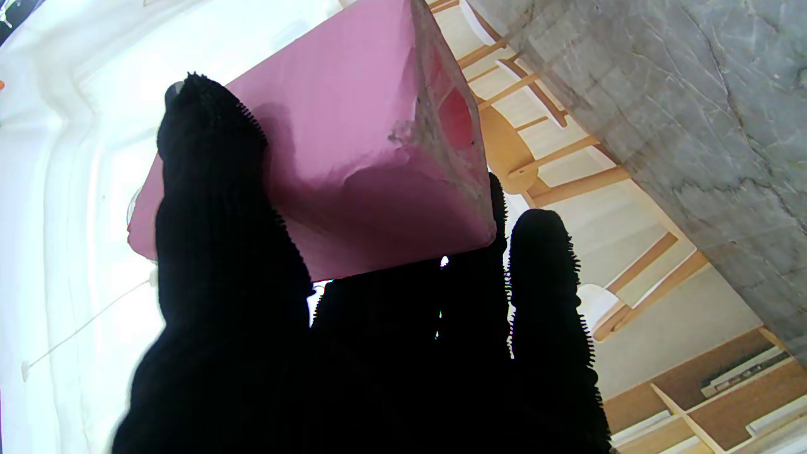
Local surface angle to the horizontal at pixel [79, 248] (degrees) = 81
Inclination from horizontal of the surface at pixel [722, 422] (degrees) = 69
